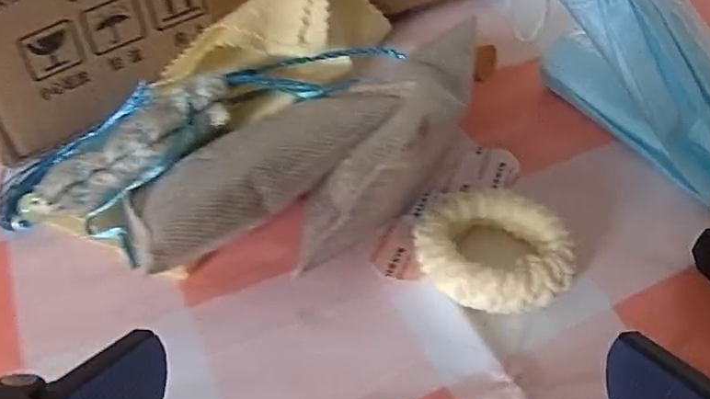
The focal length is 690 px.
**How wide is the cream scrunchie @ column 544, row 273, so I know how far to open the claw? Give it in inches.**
~1.8in

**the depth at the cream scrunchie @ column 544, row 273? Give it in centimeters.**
~18.4cm

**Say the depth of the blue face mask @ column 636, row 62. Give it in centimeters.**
~19.8cm

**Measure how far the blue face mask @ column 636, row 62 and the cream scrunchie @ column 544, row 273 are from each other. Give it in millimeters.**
~71mm

